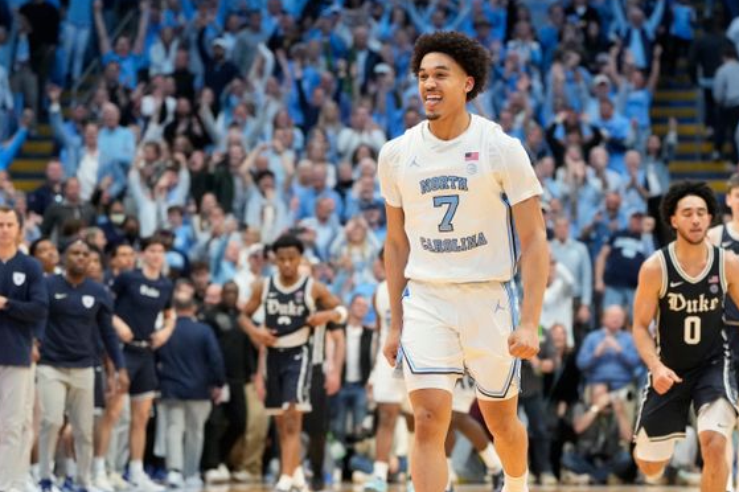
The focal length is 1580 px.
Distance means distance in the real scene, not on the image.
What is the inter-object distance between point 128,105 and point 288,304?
975 centimetres

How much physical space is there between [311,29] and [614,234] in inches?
283

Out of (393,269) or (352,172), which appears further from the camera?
(352,172)

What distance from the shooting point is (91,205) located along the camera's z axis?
19.0 meters

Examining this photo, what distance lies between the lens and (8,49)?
78.8ft

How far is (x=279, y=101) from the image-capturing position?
72.2 feet

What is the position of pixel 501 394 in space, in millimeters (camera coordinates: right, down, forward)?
(596, 671, 7127)

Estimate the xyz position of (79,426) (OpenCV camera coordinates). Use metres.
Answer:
(-2.51, 1.57, 13.79)

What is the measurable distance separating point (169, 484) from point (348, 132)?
6.55 metres

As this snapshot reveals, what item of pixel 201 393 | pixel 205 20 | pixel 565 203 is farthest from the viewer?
pixel 205 20

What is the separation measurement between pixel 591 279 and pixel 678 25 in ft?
21.4

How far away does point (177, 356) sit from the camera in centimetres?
1633

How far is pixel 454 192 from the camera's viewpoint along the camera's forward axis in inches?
275

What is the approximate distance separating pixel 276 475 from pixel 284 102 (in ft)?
20.1

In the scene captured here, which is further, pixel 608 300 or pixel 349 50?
pixel 349 50

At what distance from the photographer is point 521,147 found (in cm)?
707

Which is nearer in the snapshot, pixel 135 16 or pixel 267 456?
pixel 267 456

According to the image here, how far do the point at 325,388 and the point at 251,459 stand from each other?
342 cm

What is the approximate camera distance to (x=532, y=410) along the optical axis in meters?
17.3

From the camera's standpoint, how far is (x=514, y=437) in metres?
7.41

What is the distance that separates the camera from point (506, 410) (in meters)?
7.25

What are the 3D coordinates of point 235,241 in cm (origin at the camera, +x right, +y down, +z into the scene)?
(-156, -5, 1862)

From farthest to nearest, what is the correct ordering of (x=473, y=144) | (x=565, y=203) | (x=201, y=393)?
(x=565, y=203) > (x=201, y=393) > (x=473, y=144)
